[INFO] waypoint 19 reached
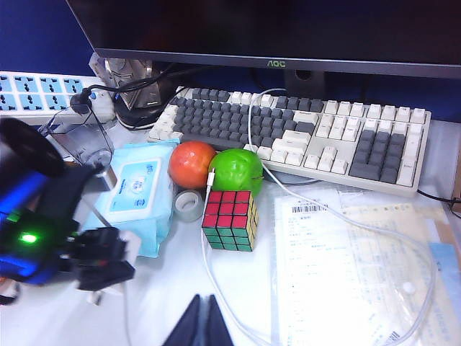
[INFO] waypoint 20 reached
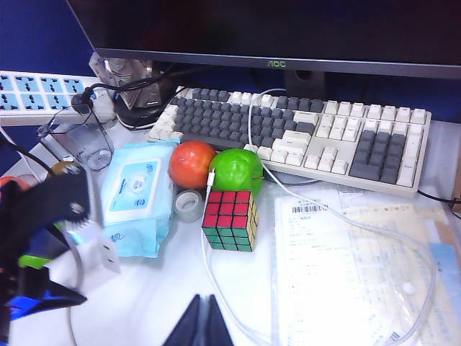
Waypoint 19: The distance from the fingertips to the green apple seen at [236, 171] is 35 centimetres.
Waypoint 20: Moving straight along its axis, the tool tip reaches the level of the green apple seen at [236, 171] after 32 centimetres.
